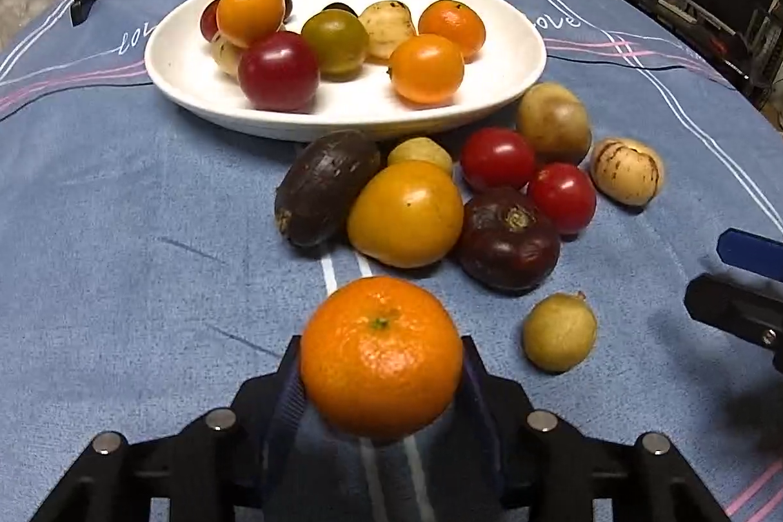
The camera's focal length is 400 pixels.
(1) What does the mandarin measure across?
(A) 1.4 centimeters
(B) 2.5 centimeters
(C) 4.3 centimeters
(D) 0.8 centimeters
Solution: C
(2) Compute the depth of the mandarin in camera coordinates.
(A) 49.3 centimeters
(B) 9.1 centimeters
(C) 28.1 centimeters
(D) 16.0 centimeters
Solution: B
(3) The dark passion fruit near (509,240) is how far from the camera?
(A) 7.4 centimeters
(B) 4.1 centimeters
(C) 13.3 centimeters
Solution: C
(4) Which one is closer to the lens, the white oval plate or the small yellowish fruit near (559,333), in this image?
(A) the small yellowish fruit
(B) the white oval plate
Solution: A
